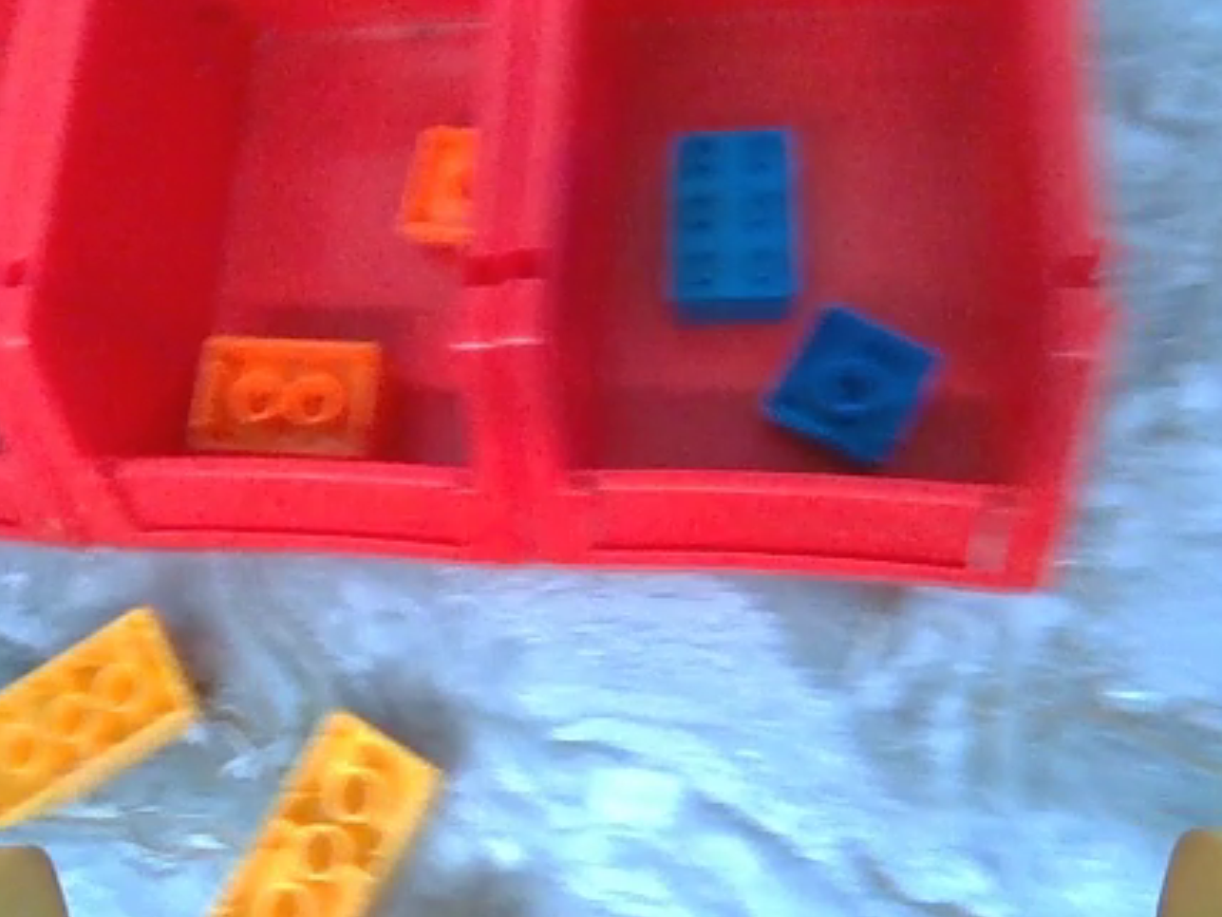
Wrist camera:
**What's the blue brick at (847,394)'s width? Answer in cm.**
3.3 centimetres.

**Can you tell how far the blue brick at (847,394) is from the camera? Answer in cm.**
27.7 centimetres.

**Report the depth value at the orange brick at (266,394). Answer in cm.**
30.3 centimetres.

